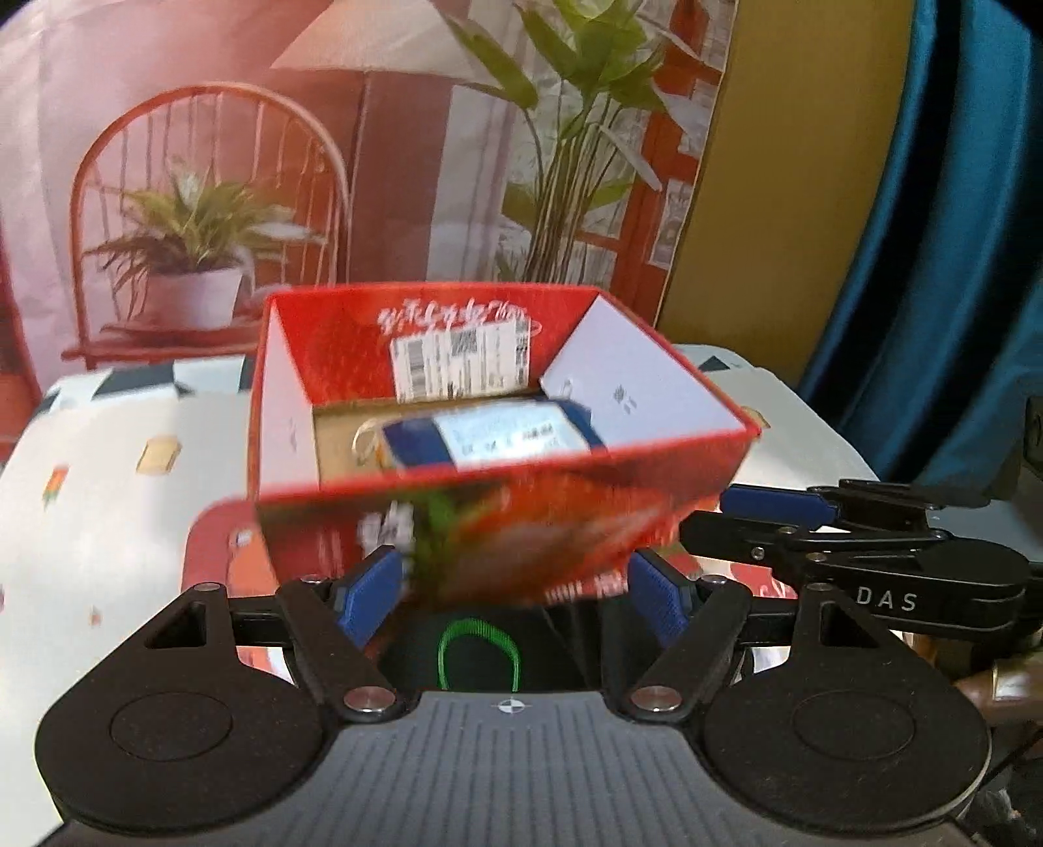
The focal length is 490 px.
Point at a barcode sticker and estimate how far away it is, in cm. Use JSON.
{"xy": [480, 359], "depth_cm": 44.7}
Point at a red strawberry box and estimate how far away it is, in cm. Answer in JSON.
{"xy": [349, 359], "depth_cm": 39.9}
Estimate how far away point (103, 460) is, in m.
0.33
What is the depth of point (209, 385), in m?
0.45
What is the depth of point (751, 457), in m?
0.49
